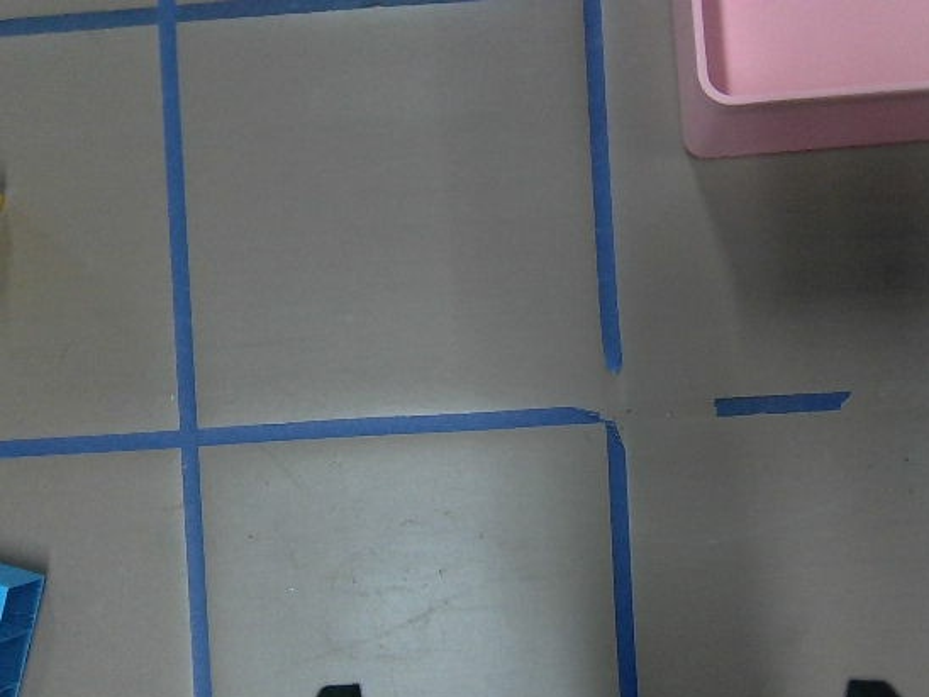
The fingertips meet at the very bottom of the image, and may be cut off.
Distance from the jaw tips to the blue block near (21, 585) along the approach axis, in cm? 26.8
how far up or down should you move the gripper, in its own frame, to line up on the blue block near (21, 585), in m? down by 0.072
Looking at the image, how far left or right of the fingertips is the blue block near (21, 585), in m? left by 0.308
